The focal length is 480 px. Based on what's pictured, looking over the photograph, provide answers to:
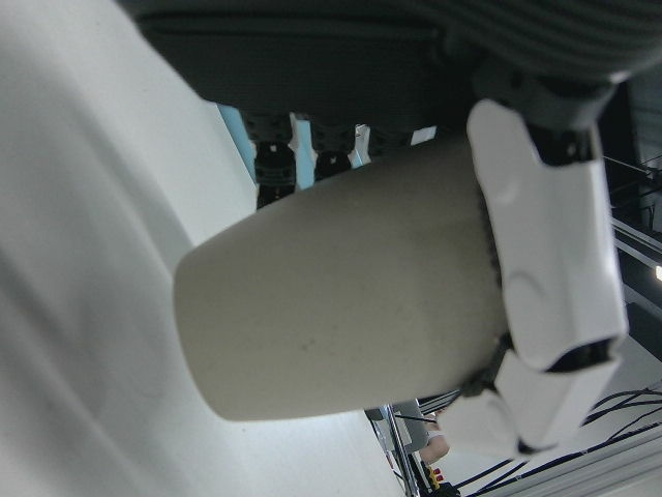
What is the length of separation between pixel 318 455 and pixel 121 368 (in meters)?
0.220

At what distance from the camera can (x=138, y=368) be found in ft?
0.515

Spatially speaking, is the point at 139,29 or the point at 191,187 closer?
the point at 139,29

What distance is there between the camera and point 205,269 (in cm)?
11.8

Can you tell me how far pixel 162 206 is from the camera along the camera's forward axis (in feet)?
0.778

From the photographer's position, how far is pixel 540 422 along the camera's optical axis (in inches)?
3.33

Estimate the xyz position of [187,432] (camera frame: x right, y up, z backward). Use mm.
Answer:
(-52, -67, -172)

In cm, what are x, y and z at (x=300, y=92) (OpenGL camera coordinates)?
(-0.6, 2.8, -8.8)

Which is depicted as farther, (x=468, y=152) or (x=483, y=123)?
(x=468, y=152)

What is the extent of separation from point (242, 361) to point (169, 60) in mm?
66

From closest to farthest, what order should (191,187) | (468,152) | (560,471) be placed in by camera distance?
(468,152), (191,187), (560,471)

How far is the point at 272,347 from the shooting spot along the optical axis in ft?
0.354

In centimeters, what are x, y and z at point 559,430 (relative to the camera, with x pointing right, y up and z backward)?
(4.0, -3.3, -8.5)

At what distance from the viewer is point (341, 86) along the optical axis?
3.38 inches

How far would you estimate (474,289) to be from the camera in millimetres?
97

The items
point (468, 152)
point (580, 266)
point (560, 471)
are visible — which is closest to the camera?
point (580, 266)

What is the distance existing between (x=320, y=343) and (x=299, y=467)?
0.688 feet

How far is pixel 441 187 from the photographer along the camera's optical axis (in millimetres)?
99

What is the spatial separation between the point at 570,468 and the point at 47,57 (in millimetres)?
858

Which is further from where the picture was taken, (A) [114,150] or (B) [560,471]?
(B) [560,471]

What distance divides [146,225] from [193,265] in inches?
3.95

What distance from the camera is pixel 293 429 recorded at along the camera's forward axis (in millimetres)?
299

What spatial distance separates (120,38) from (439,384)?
0.896 feet
